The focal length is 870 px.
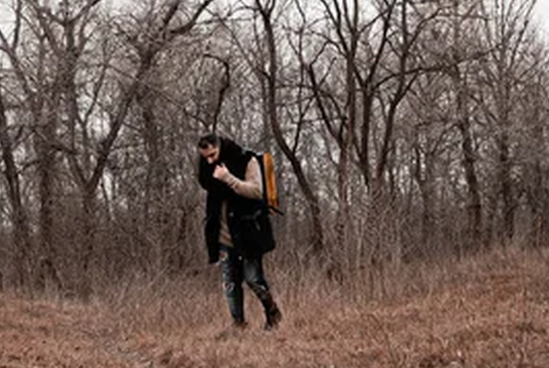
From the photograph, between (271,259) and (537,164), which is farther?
(537,164)

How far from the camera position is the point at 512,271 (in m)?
13.3

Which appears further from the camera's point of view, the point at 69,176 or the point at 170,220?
the point at 69,176

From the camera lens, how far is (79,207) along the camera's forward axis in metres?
26.0

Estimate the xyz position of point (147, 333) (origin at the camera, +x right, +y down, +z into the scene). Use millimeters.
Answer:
(-1661, 1951, 11387)

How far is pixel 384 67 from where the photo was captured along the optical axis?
2345cm

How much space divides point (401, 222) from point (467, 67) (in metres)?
14.2

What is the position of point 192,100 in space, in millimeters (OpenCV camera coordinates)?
(-2575, -2638, 27399)

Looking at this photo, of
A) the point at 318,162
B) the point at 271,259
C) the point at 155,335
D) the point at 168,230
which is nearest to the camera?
the point at 155,335

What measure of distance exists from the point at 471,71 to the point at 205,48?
7.74 metres

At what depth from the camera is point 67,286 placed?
2268 centimetres

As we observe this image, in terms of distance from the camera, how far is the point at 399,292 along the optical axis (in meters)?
10.7

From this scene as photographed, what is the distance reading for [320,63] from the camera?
33.3 m

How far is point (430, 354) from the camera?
20.8 feet

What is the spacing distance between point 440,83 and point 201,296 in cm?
1496

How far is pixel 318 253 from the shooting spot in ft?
56.2

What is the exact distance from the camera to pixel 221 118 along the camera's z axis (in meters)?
33.6

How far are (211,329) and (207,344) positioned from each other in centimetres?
123

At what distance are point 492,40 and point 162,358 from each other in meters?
25.4

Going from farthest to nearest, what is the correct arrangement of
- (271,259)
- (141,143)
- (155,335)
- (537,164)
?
(537,164), (141,143), (271,259), (155,335)

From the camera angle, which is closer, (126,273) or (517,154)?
(126,273)

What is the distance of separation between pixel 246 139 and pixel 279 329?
1128 inches

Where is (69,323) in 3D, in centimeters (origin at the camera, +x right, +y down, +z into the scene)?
(-326, 221, 1377)
